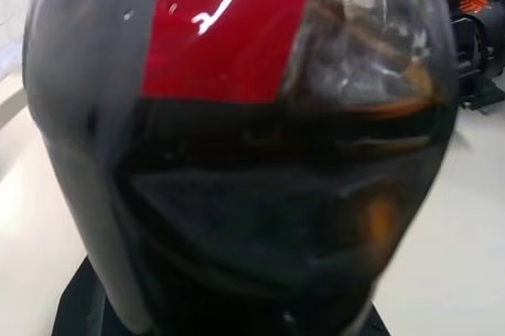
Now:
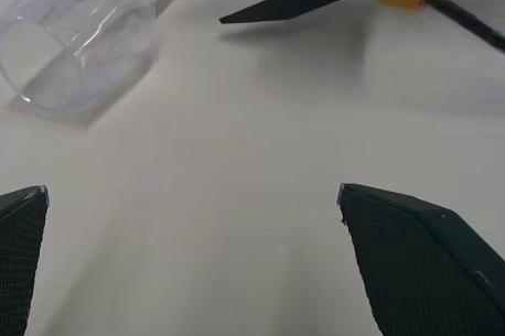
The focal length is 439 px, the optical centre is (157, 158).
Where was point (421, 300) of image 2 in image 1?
on the gripper
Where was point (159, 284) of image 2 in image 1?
out of view
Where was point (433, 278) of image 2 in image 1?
on the gripper
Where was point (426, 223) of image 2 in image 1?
on the gripper
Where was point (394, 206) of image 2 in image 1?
on the gripper
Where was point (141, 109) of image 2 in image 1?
out of view
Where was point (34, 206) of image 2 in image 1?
on the gripper
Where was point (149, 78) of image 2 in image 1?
out of view
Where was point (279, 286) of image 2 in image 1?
out of view
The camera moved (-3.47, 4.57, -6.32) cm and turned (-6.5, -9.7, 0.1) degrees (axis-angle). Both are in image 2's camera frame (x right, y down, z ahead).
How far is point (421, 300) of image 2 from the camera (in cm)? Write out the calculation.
Match in image 1: it moves with the camera, so can't triangulate
Depth by eye ≈ 7.2 cm
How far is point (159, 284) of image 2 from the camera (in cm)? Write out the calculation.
Match in image 1: out of view, so can't triangulate
Depth by eye ≈ 16.1 cm
